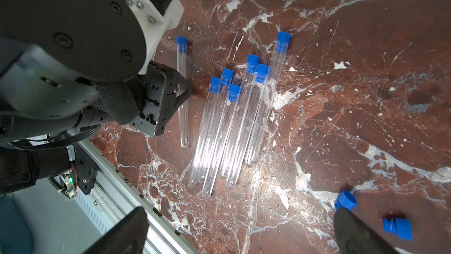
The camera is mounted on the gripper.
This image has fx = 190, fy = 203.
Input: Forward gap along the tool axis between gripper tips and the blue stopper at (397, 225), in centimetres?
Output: Approx. 5.0 cm.
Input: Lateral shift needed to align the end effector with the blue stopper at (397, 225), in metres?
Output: Best guess: 0.147 m to the right.
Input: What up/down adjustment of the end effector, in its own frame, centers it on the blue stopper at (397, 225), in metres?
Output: Move the gripper 0.083 m down.
